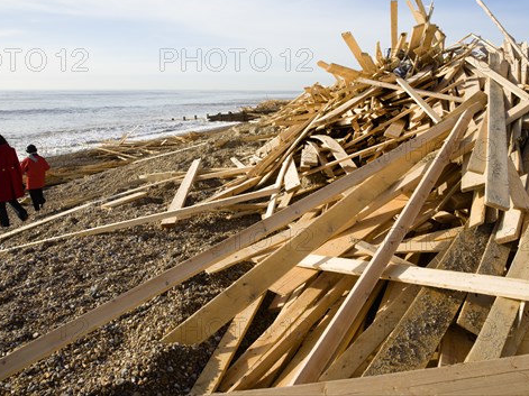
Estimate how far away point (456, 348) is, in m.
2.518
